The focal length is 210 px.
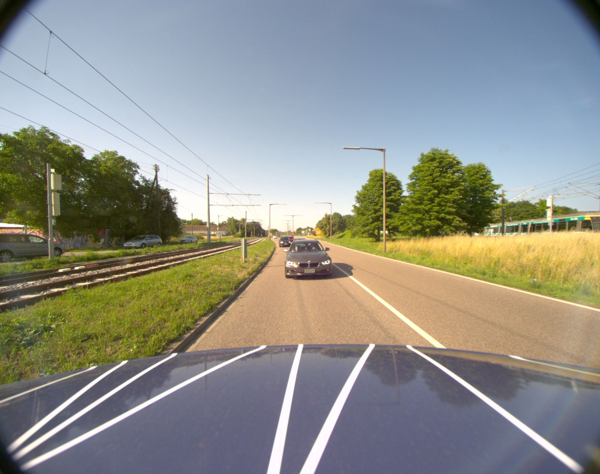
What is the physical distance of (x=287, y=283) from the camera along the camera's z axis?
308 inches

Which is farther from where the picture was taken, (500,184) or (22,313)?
(500,184)

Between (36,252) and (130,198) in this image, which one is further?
(130,198)

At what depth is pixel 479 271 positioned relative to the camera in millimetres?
9015

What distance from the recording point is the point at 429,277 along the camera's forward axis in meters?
8.06

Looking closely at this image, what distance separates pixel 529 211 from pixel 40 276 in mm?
83181

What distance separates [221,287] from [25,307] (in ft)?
13.9

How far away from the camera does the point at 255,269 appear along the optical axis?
9839 mm

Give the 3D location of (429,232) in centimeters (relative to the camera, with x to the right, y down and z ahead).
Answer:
(1432, -79, 2361)

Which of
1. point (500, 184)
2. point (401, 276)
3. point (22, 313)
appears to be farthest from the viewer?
point (500, 184)

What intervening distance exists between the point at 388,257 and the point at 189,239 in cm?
3273

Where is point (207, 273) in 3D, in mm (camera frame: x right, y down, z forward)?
(-3317, 1218, 7484)

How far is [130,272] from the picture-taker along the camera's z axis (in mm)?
8803

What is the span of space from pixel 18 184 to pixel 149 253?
15314 mm

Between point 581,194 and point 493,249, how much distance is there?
1180 inches

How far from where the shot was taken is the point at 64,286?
6.28 meters

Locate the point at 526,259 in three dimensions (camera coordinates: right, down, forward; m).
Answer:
(8.14, 0.72, 7.59)

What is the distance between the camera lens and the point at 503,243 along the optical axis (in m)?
11.8

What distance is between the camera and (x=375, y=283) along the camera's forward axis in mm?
7304

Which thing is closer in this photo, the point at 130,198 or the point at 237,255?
the point at 237,255

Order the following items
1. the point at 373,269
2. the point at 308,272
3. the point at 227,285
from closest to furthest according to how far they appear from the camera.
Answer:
the point at 227,285 → the point at 308,272 → the point at 373,269

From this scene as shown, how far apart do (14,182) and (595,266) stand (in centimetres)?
3729

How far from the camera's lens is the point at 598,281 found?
5.64m
